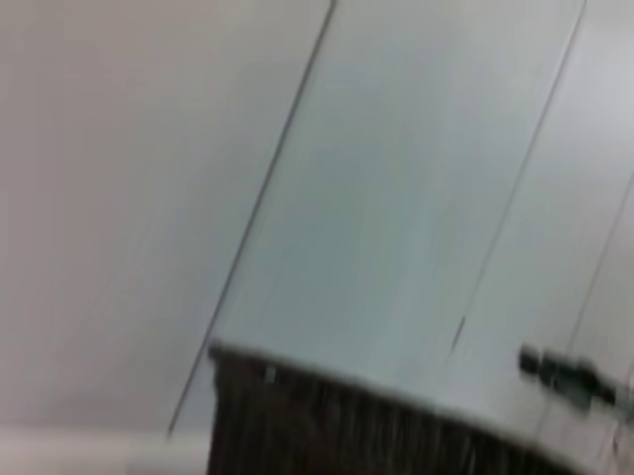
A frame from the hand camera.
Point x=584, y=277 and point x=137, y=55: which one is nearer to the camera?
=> Point x=137, y=55.
